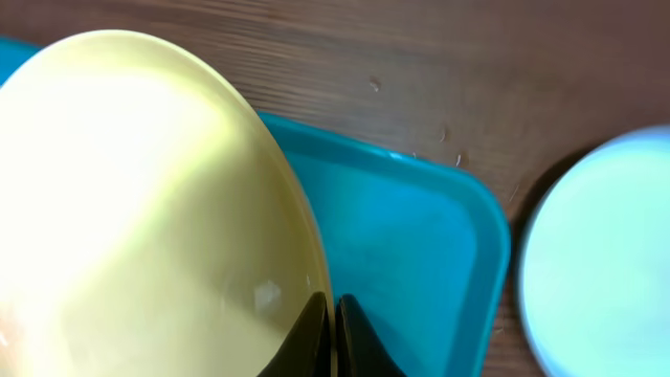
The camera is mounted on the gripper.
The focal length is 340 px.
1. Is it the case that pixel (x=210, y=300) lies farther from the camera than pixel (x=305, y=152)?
Nope.
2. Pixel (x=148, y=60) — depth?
Roughly 12.3 cm.
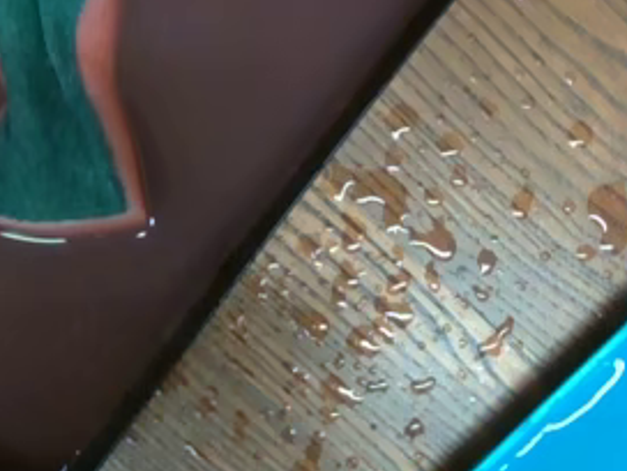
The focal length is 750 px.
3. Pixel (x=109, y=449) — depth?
Roughly 25.1 cm.
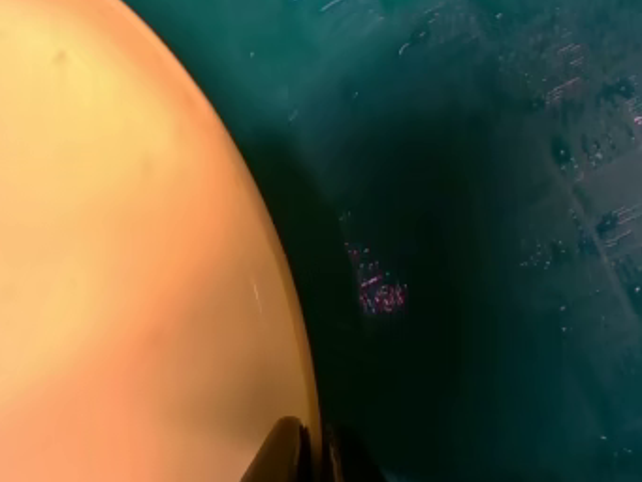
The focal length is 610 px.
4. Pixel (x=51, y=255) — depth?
Roughly 11.1 cm.
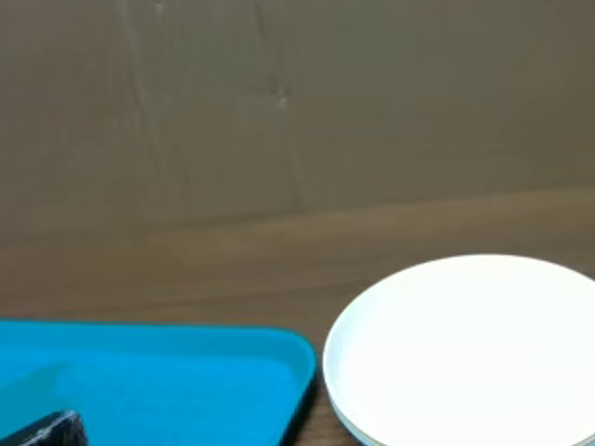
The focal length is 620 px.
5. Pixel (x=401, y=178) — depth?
Roughly 62.7 cm.
